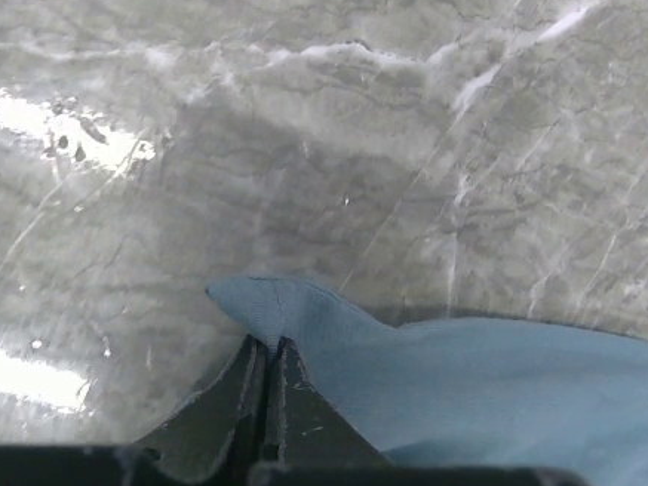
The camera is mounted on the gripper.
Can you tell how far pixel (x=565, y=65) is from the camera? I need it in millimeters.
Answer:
Roughly 205 millimeters from the viewpoint.
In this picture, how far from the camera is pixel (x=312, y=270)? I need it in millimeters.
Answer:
Its depth is about 190 millimeters.
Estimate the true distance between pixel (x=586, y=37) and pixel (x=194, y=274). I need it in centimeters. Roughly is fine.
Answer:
About 15 centimeters, straight-line.
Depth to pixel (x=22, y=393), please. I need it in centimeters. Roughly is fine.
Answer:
Maybe 17 centimeters.
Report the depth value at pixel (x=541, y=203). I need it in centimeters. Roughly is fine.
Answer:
It's roughly 21 centimeters from the lens.
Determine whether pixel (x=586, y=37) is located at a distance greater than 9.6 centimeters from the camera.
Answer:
Yes
